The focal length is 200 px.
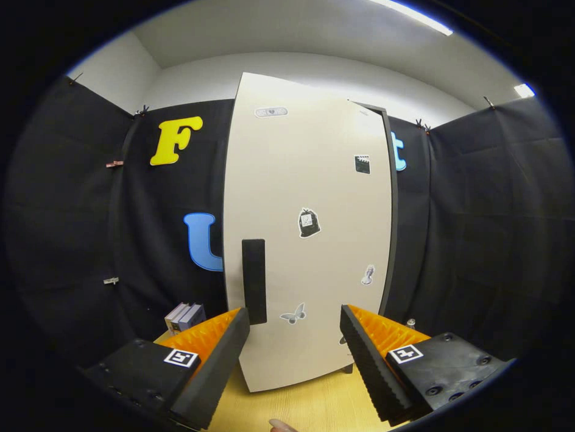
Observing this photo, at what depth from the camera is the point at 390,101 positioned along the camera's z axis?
1046 mm

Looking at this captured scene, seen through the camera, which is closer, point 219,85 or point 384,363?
point 384,363

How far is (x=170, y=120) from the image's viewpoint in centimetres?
82.1

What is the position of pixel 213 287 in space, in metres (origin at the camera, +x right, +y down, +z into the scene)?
(-0.324, 0.348, 0.774)

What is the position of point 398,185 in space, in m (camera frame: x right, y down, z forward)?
(0.629, -0.210, 1.008)

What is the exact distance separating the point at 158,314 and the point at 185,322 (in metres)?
0.423

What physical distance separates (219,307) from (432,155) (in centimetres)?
160.5

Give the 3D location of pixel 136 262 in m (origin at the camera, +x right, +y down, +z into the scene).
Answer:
(-0.700, 0.234, 0.705)

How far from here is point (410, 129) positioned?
103.8 centimetres

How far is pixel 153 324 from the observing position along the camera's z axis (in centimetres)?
67.4

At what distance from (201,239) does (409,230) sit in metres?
1.099

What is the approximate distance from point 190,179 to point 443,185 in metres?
1.401

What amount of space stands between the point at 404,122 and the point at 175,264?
1627 mm

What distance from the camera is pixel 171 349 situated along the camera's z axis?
0.210ft

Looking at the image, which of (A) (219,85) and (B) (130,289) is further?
(A) (219,85)

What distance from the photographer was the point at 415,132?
3.417ft

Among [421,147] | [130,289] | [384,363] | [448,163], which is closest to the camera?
[384,363]

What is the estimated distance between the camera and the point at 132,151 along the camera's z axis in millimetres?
762

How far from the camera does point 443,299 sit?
2.603 ft

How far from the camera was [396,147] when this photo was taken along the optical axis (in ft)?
3.320

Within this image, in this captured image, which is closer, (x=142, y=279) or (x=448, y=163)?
(x=142, y=279)

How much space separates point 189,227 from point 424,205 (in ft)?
4.256

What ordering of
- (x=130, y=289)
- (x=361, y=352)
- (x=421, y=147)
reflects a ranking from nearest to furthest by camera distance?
(x=361, y=352), (x=130, y=289), (x=421, y=147)
